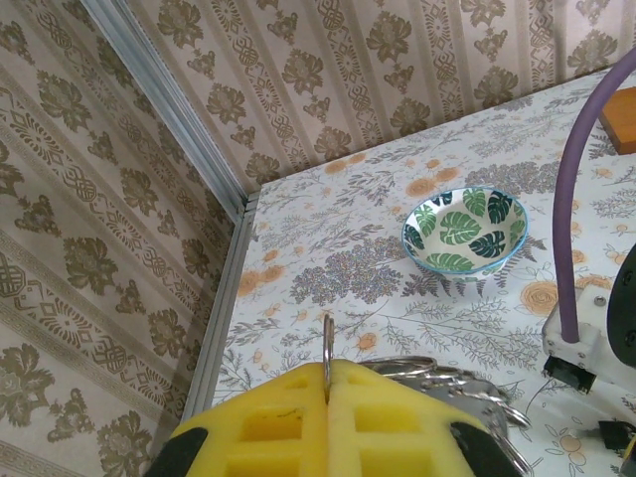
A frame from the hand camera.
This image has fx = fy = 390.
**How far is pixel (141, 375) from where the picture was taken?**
About 445 mm.

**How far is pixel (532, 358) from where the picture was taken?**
About 328 mm.

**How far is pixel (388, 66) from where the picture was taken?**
About 609 mm.

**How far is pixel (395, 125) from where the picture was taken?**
About 673 mm.

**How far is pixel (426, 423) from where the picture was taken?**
About 63 mm.

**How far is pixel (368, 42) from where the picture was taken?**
About 587 mm.

